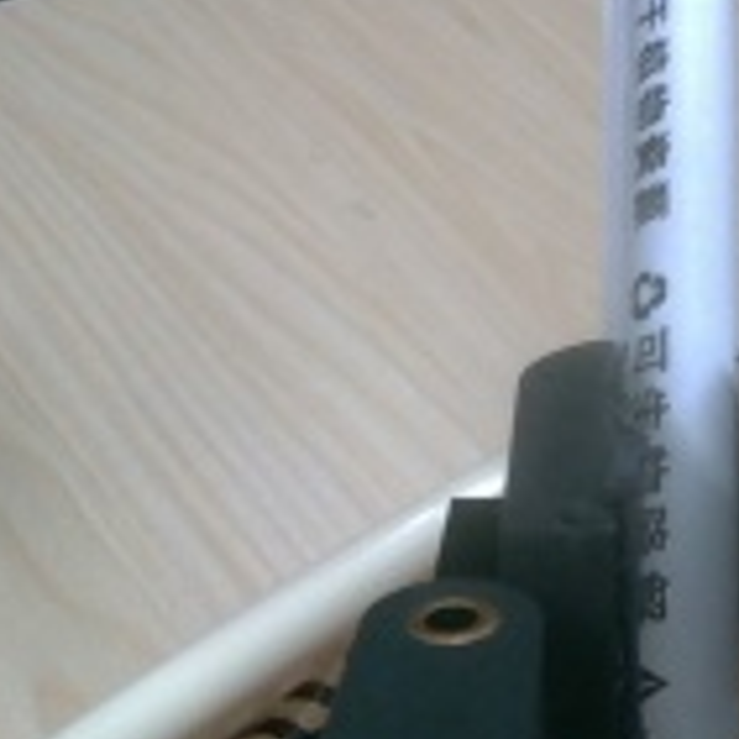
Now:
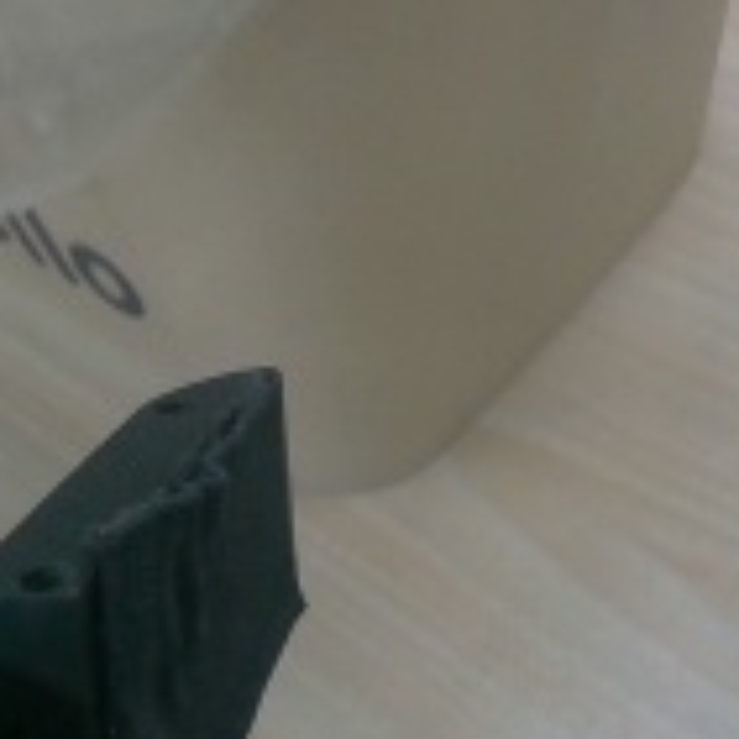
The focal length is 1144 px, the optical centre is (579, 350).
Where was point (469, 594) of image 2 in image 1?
out of view
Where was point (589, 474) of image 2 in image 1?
out of view
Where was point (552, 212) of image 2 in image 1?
out of view
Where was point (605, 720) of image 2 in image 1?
out of view
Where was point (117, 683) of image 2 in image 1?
on the gripper
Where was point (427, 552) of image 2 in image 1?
out of view
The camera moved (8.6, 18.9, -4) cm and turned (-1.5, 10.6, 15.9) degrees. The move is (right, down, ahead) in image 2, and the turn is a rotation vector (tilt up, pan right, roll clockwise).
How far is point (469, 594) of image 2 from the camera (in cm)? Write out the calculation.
In image 1: out of view, so can't triangulate
Estimated depth ~ 19.9 cm
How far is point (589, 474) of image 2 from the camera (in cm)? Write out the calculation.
In image 1: out of view, so can't triangulate
Estimated depth ~ 21.5 cm
